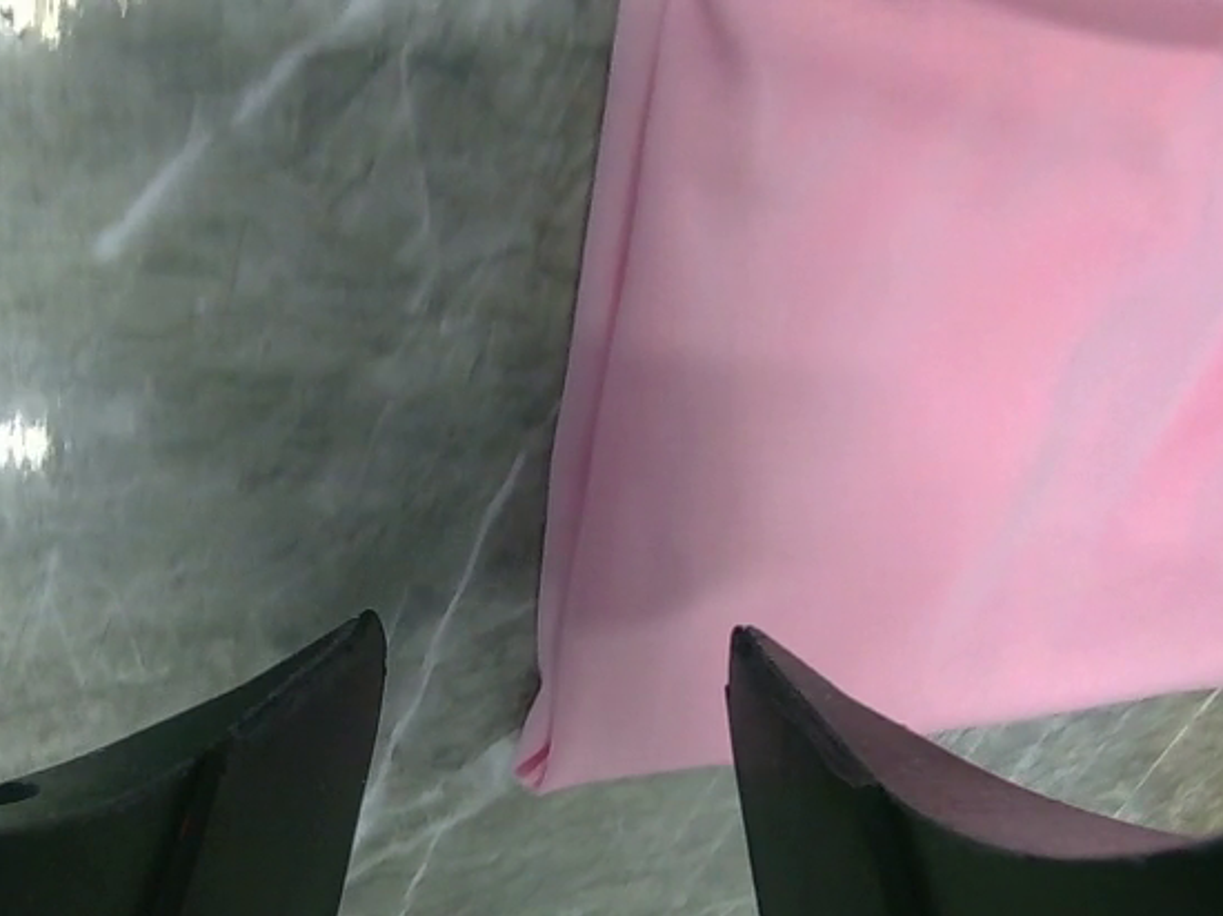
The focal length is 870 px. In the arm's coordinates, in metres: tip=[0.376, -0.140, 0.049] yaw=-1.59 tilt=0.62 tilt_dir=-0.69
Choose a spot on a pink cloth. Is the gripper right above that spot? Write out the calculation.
Pink cloth: at (935, 405)
Spot straight below the gripper: (490, 560)
Offset right in the image: about 0.100 m
Offset up in the image: about 0.027 m
Image right, in the arm's axes = (cos(yaw), sin(yaw)) = (cos(-1.59), sin(-1.59)) = (-0.019, -1.000)
Image up, in the arm's axes = (-sin(yaw), cos(yaw)) = (1.000, -0.019)
Move = offset right * image right + offset up * image up = 0.100 * (-0.019, -1.000) + 0.027 * (1.000, -0.019) = (0.025, -0.101) m
Goal = tip + move = (0.376, -0.140) + (0.025, -0.101) = (0.401, -0.241) m
Distance to move = sqrt(0.025^2 + (-0.101)^2) = 0.104 m
Lined up (within 0.02 m)? 0.104 >= 0.02, so no
